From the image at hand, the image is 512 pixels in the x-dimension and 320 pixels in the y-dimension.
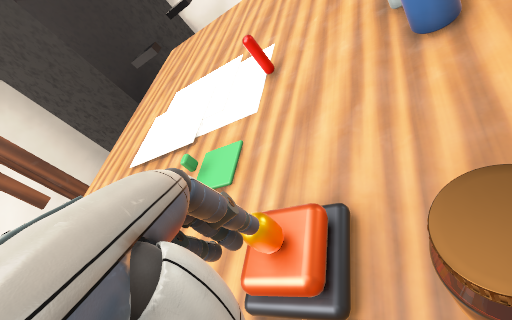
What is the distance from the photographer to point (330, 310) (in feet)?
0.79

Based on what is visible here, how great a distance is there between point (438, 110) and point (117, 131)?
197.5 centimetres

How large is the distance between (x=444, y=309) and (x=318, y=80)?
35.8 cm

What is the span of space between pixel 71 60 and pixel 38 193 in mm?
758

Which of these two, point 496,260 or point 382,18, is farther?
point 382,18

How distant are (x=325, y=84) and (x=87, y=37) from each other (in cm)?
154.9

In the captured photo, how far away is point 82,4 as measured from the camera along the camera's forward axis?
1.56 m

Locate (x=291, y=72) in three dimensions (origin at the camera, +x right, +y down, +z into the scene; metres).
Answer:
(0.066, -0.162, 0.550)

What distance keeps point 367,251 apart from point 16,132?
255.8cm

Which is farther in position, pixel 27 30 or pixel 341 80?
pixel 27 30

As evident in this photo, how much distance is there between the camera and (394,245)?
0.857 feet

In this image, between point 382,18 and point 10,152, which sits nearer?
point 382,18

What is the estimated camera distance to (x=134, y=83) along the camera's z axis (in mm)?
1705

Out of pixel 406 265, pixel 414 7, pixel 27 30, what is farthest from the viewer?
pixel 27 30

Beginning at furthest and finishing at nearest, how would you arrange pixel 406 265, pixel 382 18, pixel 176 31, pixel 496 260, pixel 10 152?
1. pixel 176 31
2. pixel 10 152
3. pixel 382 18
4. pixel 406 265
5. pixel 496 260

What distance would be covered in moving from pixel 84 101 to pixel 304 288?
6.271 feet

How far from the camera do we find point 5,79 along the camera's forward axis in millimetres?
1738

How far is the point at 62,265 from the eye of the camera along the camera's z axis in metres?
0.06

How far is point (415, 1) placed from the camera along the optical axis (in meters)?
0.36

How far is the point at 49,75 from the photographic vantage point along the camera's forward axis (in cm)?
164.3

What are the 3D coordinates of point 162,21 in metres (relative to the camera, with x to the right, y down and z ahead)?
(-0.632, -0.935, 2.007)

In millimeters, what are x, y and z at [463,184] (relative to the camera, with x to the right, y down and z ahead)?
(118, 14, 169)

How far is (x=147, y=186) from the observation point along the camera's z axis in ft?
0.33
